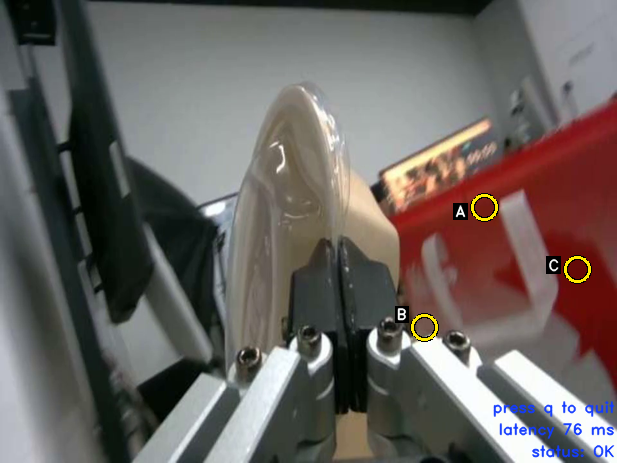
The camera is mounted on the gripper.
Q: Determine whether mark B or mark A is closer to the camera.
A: Mark A
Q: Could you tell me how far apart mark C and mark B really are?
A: ~16.8 centimetres
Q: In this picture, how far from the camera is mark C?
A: ~28.4 centimetres
